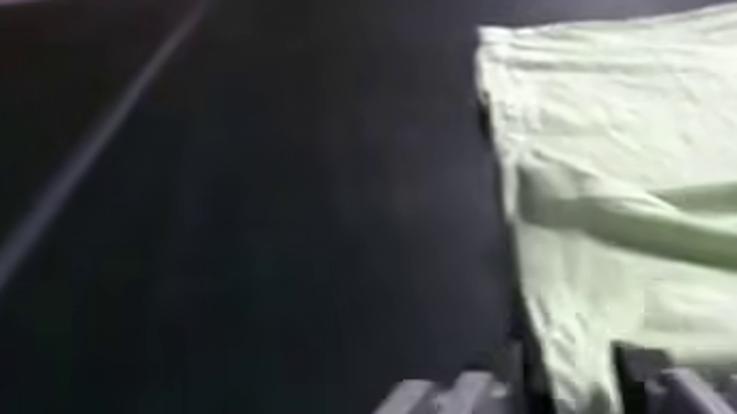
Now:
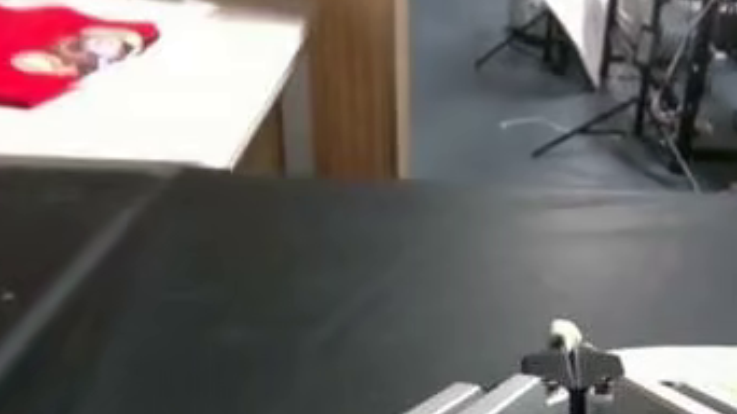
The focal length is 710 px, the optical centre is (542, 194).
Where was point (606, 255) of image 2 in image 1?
out of view
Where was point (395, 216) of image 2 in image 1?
out of view
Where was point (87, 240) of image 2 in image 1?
[180, 16]
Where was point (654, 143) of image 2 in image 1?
out of view
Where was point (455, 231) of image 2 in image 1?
out of view
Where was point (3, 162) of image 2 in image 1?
out of view
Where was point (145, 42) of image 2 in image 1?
out of view
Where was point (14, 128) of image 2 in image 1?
out of view
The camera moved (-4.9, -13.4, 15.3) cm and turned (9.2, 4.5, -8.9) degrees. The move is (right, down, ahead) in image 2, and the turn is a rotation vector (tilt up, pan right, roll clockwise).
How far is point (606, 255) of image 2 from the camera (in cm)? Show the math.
Match in image 1: out of view, so can't triangulate
Depth ≈ 48.3 cm
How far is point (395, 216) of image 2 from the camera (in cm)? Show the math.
Match in image 1: out of view, so can't triangulate
Depth ≈ 49.9 cm
